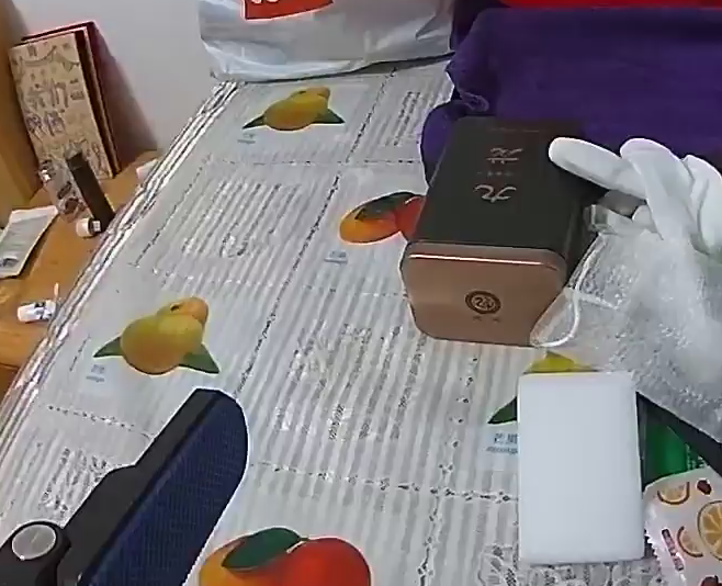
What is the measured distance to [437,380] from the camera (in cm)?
34.8

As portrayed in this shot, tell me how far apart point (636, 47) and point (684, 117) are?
11.0cm

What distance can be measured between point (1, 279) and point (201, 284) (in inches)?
20.37

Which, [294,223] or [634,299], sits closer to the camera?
[634,299]

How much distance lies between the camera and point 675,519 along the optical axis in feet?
0.777

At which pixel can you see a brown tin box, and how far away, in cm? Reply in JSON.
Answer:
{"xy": [496, 233], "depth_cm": 31.9}

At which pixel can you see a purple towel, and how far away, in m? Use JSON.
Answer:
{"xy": [683, 85], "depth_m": 0.465}

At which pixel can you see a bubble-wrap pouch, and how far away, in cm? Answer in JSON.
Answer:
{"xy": [688, 320], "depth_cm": 27.9}

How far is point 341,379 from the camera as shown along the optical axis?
36.2 cm

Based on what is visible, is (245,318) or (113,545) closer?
(113,545)

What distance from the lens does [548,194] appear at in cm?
33.0

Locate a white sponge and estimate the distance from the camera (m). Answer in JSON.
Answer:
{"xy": [578, 469], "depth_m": 0.252}

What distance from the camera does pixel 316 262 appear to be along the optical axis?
1.406 feet

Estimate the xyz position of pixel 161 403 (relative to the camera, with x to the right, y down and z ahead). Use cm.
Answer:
(-11.7, 6.4, 37.6)

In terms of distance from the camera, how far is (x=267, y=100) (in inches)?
22.91

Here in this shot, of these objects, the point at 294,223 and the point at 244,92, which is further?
the point at 244,92

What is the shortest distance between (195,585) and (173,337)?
0.161 metres

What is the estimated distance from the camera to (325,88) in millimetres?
570

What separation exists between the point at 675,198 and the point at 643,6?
28.1cm

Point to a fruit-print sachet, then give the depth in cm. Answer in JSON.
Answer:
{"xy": [721, 534], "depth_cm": 23.6}

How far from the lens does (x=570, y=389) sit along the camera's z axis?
26.7cm

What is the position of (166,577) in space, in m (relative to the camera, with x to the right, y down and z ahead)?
(-0.030, 0.041, 0.089)
